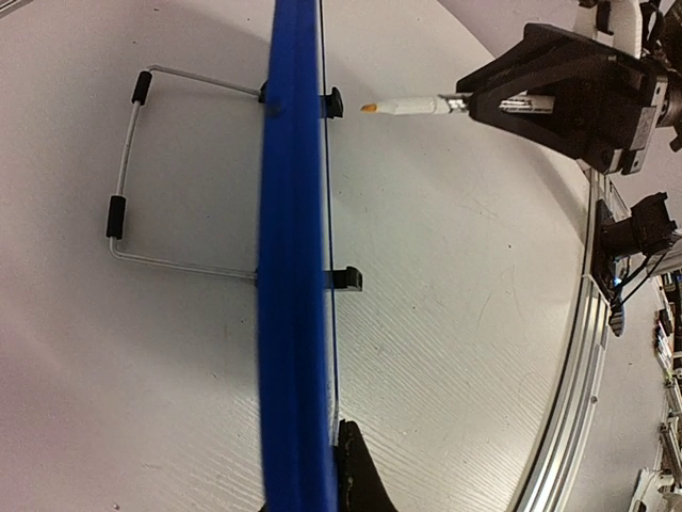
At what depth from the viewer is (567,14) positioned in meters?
0.43

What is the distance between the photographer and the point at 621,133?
0.15 metres

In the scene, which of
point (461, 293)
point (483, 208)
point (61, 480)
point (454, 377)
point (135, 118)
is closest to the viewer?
point (61, 480)

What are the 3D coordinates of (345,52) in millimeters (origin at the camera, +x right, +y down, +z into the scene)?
(15, -213, 355)

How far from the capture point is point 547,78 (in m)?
0.14

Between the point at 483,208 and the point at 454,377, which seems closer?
the point at 454,377

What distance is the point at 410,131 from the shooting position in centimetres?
36.0

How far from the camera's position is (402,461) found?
0.812ft

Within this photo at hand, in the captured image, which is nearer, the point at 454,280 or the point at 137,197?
the point at 137,197

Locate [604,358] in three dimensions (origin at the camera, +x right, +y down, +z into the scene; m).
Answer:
(0.412, 0.165, 0.424)

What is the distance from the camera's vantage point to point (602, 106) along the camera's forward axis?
0.486ft

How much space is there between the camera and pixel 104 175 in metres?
0.21

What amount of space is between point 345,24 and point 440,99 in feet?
0.97

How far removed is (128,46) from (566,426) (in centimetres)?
60.2

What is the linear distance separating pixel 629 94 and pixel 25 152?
1.231 ft

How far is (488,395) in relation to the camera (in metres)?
0.31

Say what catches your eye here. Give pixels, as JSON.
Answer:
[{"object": "bent grey wire stand", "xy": [115, 217]}]

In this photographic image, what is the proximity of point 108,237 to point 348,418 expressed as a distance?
204 mm
